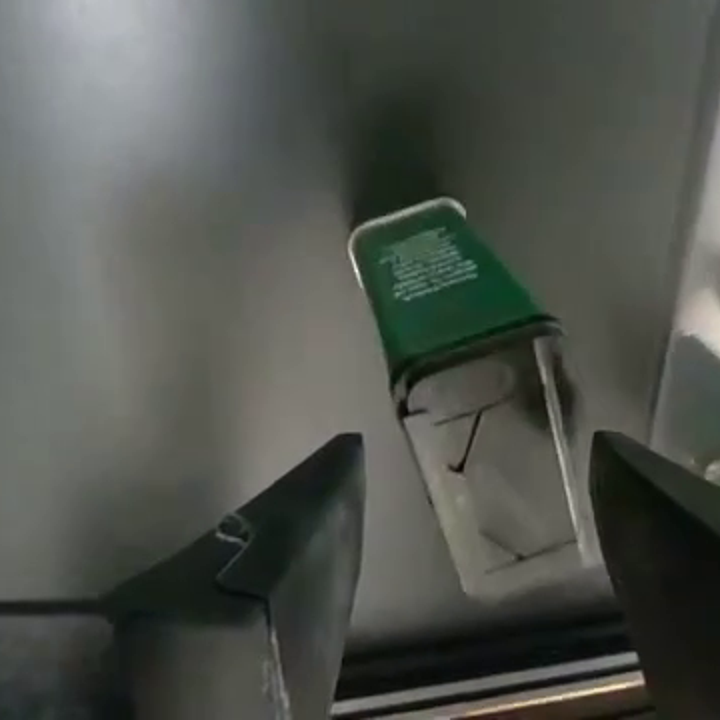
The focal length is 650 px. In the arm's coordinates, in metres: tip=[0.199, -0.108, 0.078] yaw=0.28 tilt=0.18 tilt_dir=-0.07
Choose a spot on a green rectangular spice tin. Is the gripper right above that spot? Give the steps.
Green rectangular spice tin: pixel (451, 301)
Going straight down, the gripper lands at: (483, 445)
Offset right in the picture ≈ -0.003 m
Offset up in the picture ≈ 0.022 m
Picture right, in the arm's axes = (cos(yaw), sin(yaw)) = (cos(0.28), sin(0.28)) = (0.961, 0.276)
Picture up, in the arm's axes = (-sin(yaw), cos(yaw)) = (-0.276, 0.961)
Move = offset right · picture right + offset up · picture up = -0.003 · (0.961, 0.276) + 0.022 · (-0.276, 0.961) = (-0.009, 0.020) m
Target = tip + move = (0.199, -0.108) + (-0.009, 0.020) = (0.190, -0.088) m
Length of the move = √((-0.009)² + 0.020²) = 0.022 m
Lined up (within 0.02 m)? 0.022 ≥ 0.02, so no
